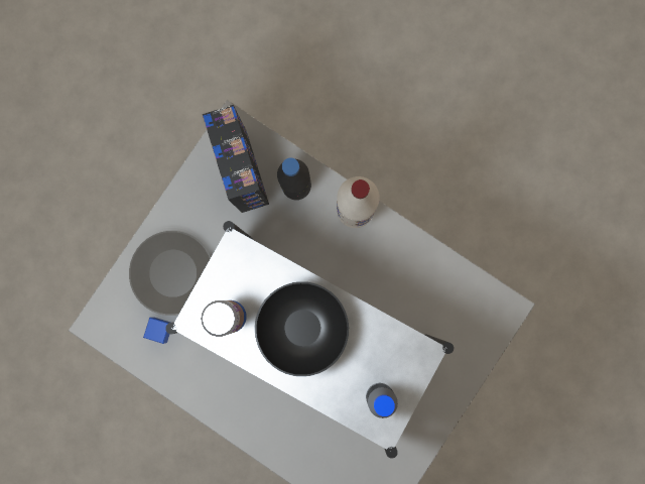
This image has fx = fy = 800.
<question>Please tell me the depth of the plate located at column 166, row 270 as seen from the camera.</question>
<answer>1.61 m</answer>
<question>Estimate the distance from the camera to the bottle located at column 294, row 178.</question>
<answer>1.44 m</answer>
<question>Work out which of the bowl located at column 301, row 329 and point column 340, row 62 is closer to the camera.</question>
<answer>the bowl located at column 301, row 329</answer>
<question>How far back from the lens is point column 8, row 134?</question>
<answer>2.42 m</answer>
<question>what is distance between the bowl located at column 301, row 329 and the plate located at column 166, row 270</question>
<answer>0.44 m</answer>
